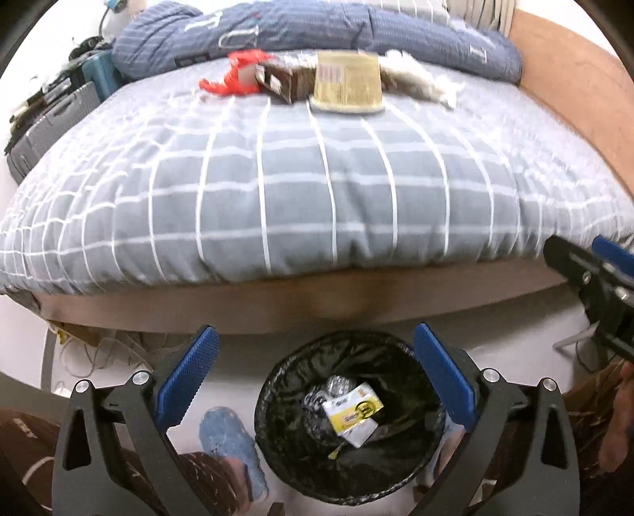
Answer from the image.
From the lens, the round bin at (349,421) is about 18 inches away.
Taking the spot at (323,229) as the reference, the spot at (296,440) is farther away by 7 inches.
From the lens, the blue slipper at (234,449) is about 16 inches away.
